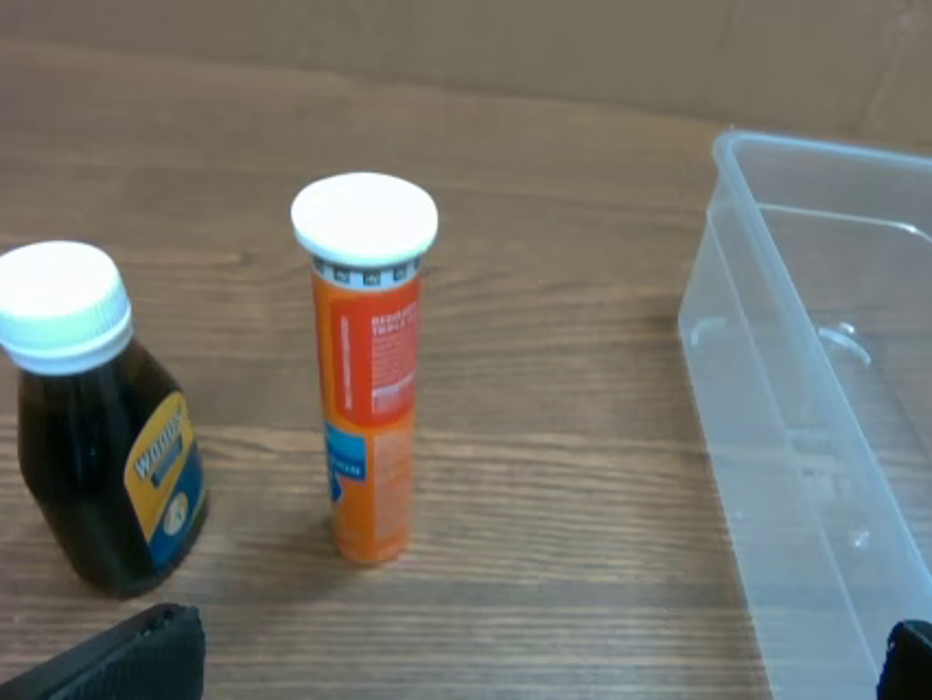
My fingers vs the bottle at [108, 440]: how far apart, left to right (cm)? Format: JSON Use signs: + is left.
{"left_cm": 11.6}
Teleop check — nudging the hand 6cm forward, would it still be short of the bottle at [108, 440]? Format: JSON
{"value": true}
